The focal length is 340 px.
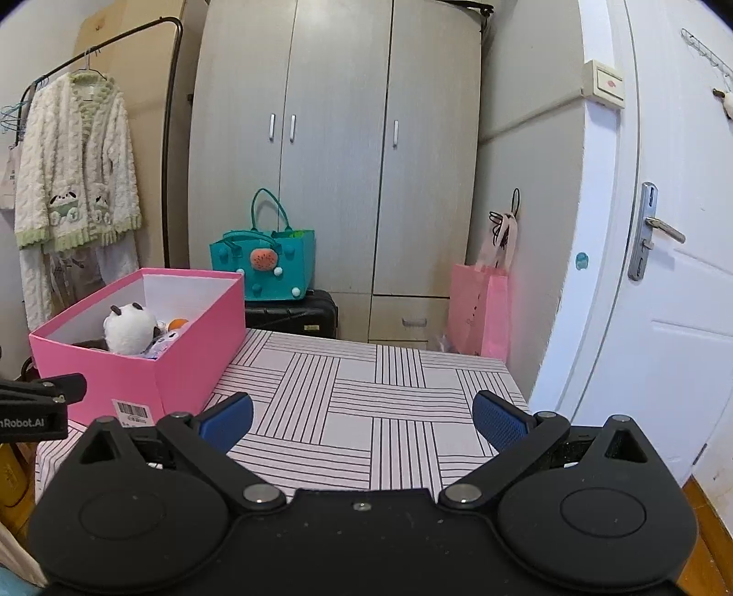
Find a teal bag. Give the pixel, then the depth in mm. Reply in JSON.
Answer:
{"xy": [264, 266], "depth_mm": 993}

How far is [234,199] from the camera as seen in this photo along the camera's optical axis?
3.628 ft

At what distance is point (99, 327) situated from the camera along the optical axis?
0.40 meters

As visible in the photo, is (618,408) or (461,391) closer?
(461,391)

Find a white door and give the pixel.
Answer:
(664,275)

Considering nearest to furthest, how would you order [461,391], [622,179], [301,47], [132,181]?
[461,391] → [622,179] → [301,47] → [132,181]

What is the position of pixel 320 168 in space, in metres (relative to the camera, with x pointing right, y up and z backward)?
(-0.144, 0.518, -1.097)

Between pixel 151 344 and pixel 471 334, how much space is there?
2.712 ft

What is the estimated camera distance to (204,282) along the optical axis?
0.52m

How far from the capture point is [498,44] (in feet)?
2.89

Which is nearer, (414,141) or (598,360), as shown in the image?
(598,360)

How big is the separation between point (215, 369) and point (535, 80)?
1001 mm

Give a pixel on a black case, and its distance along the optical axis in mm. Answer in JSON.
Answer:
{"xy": [293, 314], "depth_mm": 1053}

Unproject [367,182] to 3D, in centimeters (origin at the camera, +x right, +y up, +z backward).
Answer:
(1.8, 47.5, -112.9)

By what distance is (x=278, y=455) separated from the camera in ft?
1.06

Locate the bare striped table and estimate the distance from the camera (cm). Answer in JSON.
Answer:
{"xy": [390, 404], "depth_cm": 42.7}

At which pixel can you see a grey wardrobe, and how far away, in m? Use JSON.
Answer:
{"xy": [339, 151], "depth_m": 1.080}

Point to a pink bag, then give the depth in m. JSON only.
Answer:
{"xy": [481, 312], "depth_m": 0.890}

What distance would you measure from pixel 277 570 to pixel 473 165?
131.3 centimetres

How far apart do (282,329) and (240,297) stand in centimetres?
55.9

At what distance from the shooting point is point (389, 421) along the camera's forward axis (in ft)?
1.30

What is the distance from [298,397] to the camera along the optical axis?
1.389 feet

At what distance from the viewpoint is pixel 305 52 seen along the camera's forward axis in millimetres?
918
